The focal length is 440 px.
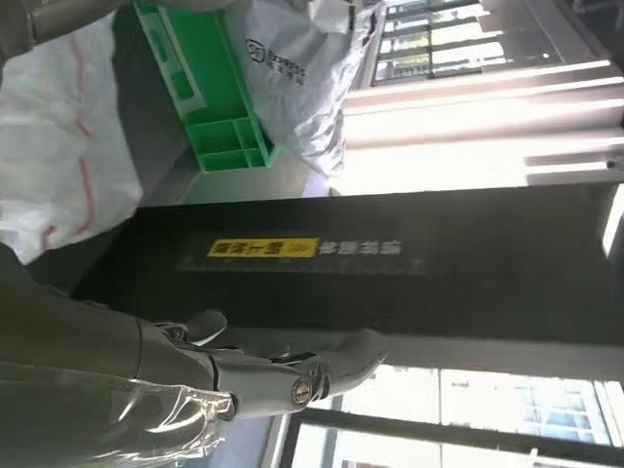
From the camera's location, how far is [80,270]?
0.339 meters

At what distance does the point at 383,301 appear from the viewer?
0.258 meters

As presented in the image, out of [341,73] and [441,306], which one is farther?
[341,73]

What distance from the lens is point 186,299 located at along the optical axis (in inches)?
11.75

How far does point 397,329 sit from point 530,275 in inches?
3.04

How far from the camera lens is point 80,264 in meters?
0.339

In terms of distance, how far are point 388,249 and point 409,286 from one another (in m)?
0.032

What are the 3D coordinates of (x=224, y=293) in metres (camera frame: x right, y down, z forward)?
(-0.060, 0.041, 0.293)

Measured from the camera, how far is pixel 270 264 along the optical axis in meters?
0.300

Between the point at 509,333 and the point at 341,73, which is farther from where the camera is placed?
the point at 341,73

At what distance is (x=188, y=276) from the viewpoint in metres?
0.313

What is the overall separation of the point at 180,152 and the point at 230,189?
0.100 metres

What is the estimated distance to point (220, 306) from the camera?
287 mm

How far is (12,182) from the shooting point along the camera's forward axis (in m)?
0.239

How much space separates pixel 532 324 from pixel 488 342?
0.024 m

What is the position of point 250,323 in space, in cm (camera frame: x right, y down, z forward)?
(-3.9, 5.6, 27.3)

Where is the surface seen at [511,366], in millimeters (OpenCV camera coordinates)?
(99, 66, 225)

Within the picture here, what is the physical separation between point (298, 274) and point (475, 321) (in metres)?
0.109

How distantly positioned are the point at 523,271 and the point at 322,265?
0.116m

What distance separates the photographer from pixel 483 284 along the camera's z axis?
24.9 cm
